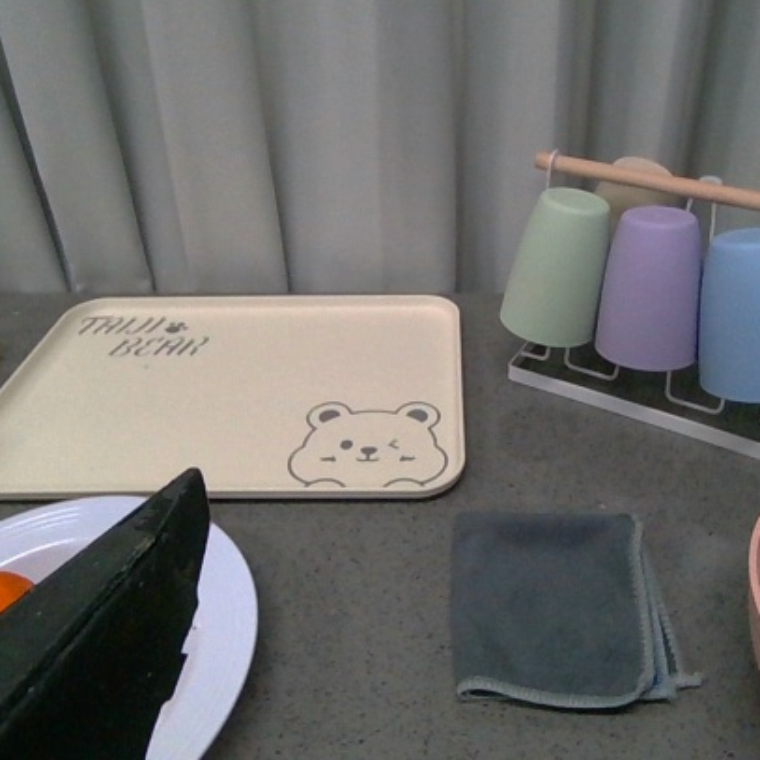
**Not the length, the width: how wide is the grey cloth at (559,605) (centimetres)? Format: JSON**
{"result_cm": 12.2}

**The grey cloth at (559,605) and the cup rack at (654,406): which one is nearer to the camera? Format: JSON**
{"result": "grey cloth"}

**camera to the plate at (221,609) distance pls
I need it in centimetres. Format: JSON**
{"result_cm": 40.3}

